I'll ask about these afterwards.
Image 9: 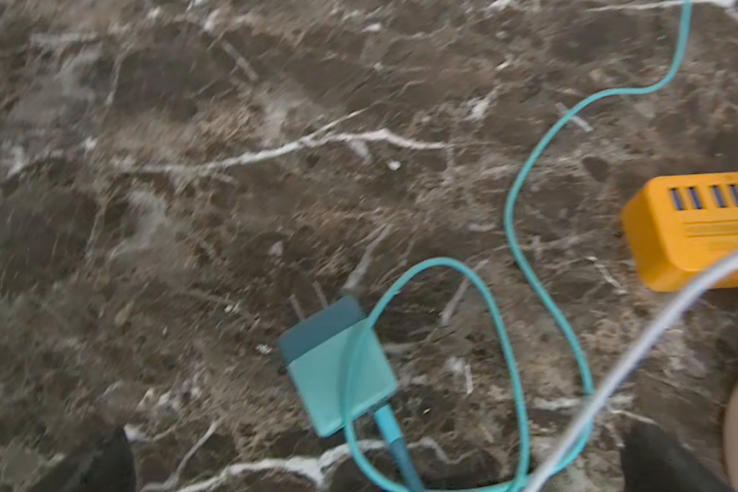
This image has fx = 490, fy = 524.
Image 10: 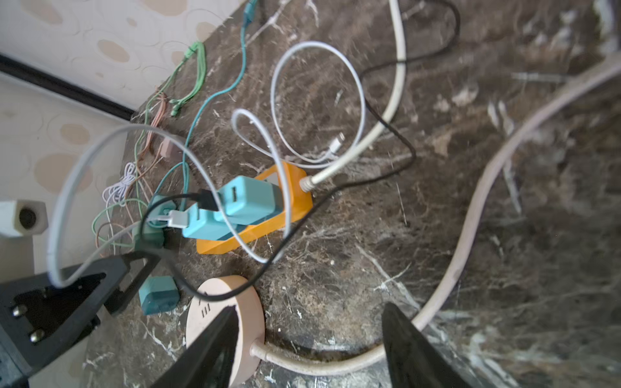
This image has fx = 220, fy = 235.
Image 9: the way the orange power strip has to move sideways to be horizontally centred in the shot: left.
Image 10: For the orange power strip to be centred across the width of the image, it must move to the right.
